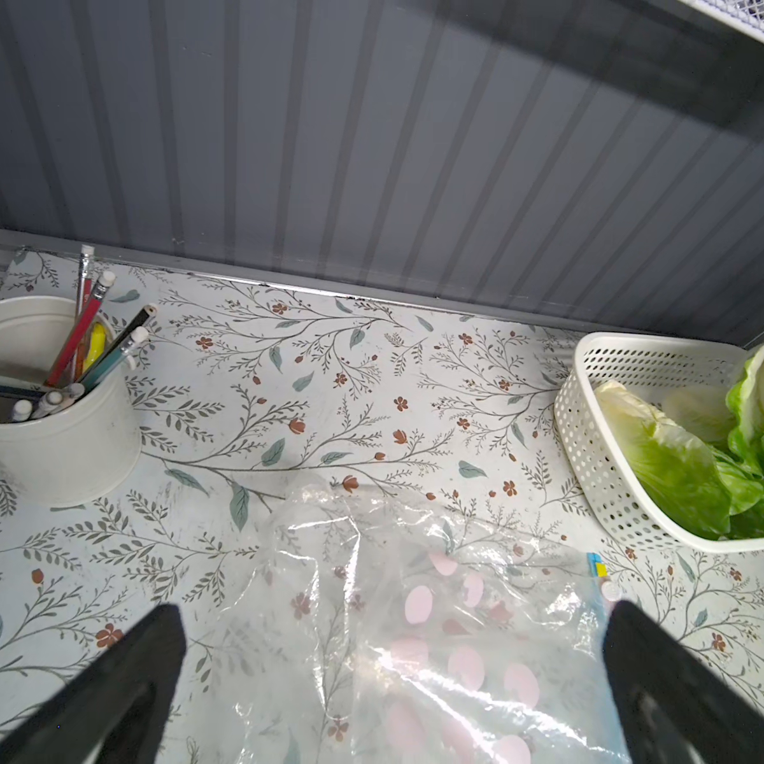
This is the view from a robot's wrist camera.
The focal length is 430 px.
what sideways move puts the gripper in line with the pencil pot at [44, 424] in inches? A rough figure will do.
8 to the left

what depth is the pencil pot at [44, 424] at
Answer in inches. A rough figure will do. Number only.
10

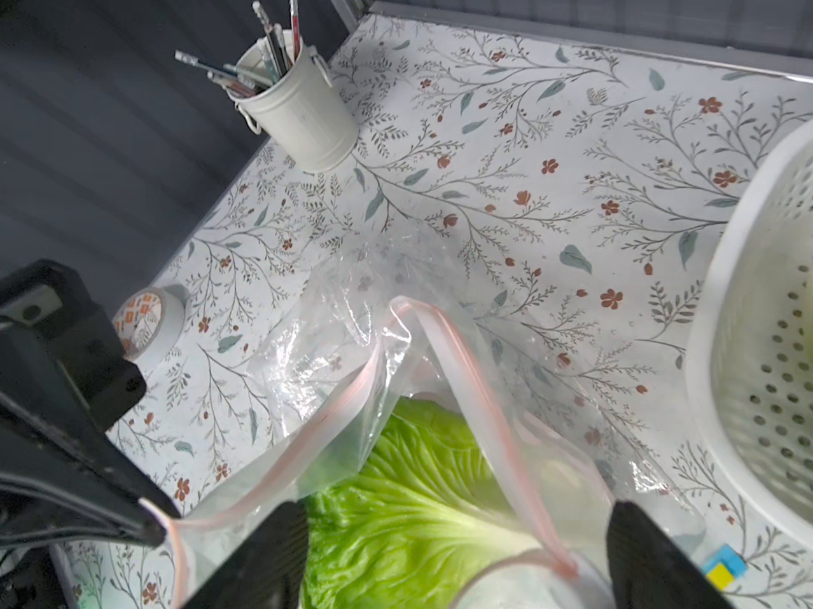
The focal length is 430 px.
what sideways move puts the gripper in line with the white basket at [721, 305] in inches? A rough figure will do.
6 to the right

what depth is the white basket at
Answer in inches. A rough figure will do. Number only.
9

